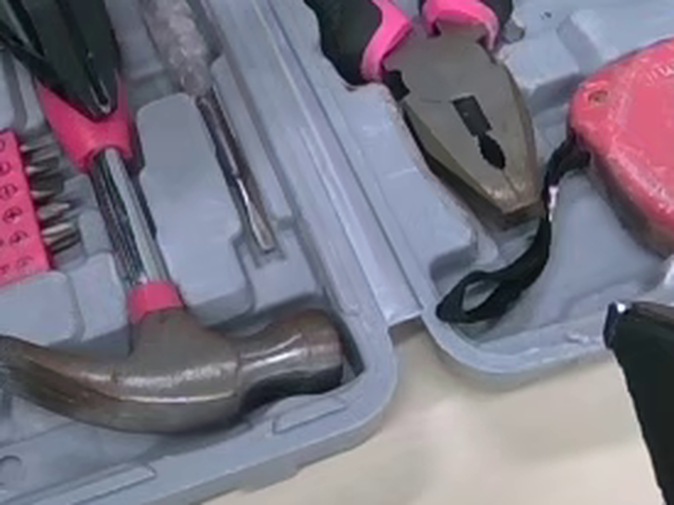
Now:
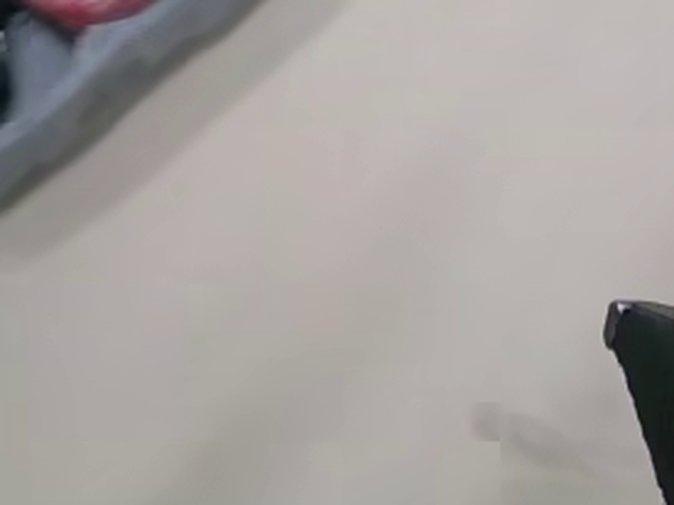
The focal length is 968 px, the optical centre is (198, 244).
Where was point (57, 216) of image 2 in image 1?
[577, 441]
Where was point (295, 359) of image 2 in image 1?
out of view
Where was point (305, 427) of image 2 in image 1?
out of view
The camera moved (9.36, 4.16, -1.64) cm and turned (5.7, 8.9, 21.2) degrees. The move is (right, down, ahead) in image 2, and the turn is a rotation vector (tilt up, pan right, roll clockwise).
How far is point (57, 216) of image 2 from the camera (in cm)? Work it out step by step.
Match in image 1: (577, 441)
Lens distortion: small
Corrected for the turn = (577, 441) rotated by (-5.7, -8.9, -21.2) degrees = (481, 409)
Parallax in x = 481 - 57 = 424 px
Pixels from centre = 481 - 198 = 283 px
Depth = (focal length * move right - pixels from centre * move ahead) / parallax = (968 * 9.36 - 283 * (-1.64)) / 424 = (9060.48 - (-464.12)) / 424 = 9524.6 / 424 = 22.5 cm
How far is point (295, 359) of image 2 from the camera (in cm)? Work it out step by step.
Match in image 1: out of view, so can't triangulate
Depth by eye: about 19.1 cm
